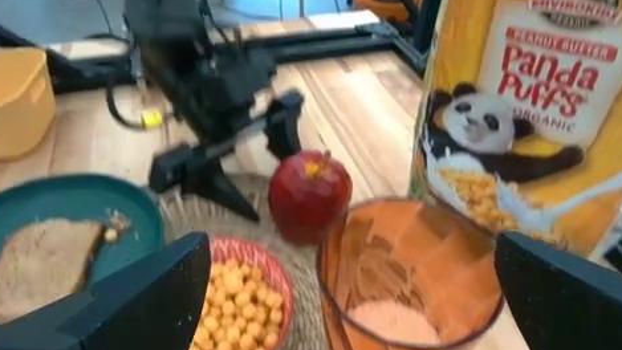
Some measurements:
How far into the scene is the surface at column 374, row 203, counting from the camera, in inches? Just the number.
Answer: 9
What's the camera's distance to the surface at column 487, row 241, in inches? Just the number.
Answer: 9
Between the surface at column 382, row 96 and the surface at column 342, row 150, what's closest to the camera?
Answer: surface at column 342, row 150
From the camera's point of view, which is nearer: the surface at column 520, row 326 or the surface at column 594, row 341?
Answer: surface at column 594, row 341
